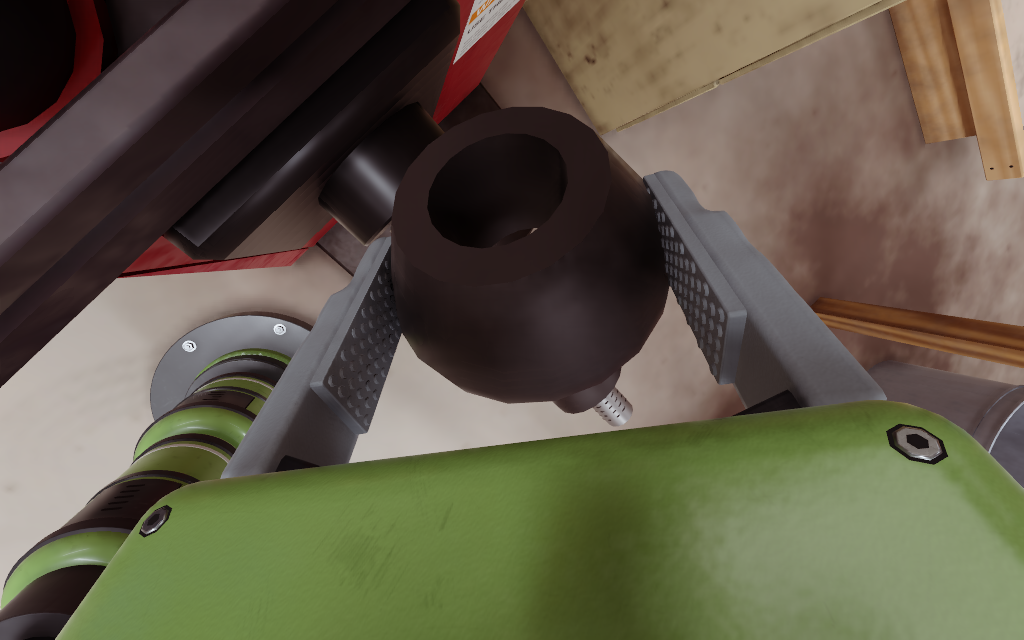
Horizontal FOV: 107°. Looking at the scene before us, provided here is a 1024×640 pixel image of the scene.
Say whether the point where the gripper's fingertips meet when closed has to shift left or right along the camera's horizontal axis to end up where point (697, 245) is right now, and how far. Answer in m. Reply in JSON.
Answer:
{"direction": "right", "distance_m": 0.041}

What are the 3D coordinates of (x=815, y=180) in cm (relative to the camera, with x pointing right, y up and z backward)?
(105.4, 48.5, -133.6)

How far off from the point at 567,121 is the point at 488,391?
0.081m

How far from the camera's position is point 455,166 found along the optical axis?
11.7cm

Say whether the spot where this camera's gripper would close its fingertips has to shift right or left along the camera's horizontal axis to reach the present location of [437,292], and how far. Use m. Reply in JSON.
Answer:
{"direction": "left", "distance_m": 0.022}

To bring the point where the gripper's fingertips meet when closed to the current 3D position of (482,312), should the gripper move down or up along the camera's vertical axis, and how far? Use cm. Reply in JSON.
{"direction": "down", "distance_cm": 3.1}

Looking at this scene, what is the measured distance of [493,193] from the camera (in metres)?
0.133

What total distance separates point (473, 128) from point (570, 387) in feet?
0.275

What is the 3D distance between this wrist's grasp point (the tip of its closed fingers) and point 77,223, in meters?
0.172

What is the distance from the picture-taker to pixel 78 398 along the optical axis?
0.864 meters

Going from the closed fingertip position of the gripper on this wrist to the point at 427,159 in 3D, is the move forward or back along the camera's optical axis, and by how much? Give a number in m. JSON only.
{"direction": "back", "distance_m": 0.026}

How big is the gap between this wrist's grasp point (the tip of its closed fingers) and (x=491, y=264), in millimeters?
52

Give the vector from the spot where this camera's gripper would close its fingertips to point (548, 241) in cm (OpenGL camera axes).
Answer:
(0.6, -1.4, 4.9)

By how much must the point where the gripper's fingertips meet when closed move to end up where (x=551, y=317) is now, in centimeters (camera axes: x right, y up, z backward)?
(0.7, -3.3, 4.4)

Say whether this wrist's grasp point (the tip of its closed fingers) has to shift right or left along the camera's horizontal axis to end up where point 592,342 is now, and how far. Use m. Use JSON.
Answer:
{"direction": "right", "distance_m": 0.019}

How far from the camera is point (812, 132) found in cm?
129.0

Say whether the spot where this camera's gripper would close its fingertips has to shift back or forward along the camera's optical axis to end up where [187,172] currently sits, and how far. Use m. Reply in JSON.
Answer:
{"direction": "forward", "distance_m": 0.039}

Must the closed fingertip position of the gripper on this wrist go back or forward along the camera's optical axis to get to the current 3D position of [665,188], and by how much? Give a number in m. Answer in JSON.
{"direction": "back", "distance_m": 0.029}

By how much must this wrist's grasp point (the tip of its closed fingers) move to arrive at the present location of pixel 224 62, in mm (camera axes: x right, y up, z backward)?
(-109, 62, 0)

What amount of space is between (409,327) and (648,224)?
0.258 ft
